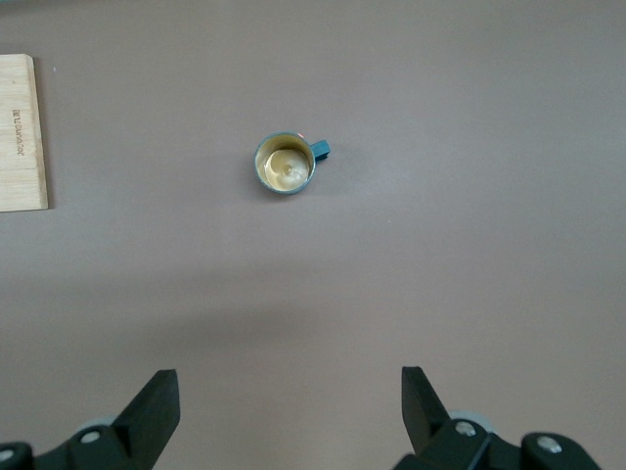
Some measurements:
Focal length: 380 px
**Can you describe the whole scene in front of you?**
I see a plain grey surface with a blue-handled mug on it and part of a pale wooden board at the left edge. The two dark fingers of my gripper show at the bottom, and most of the surface is empty.

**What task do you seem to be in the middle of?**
I seem to be getting ready to pick something up, possibly the mug, as my gripper is open and empty above the surface.

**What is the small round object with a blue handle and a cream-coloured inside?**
It is a mug, seen from above.

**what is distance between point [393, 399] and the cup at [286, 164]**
42.4 centimeters

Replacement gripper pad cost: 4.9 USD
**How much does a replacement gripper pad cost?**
A replacement gripper pad costs 4.9 USD.

